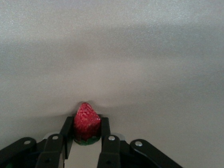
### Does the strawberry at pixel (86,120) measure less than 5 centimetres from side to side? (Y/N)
Y

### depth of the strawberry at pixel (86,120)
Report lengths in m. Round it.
0.14 metres

